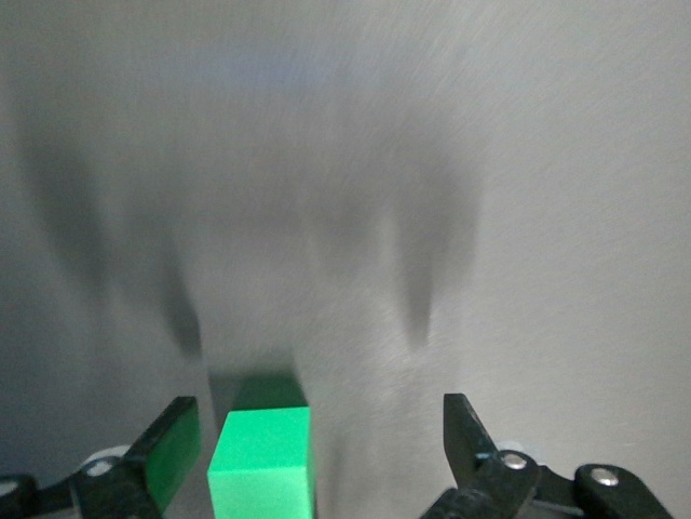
> What's the left-right separation from the fingertips to the green cube?
Left by 19mm.
> Estimate depth: the green cube.
1. 242mm 2. 139mm
2
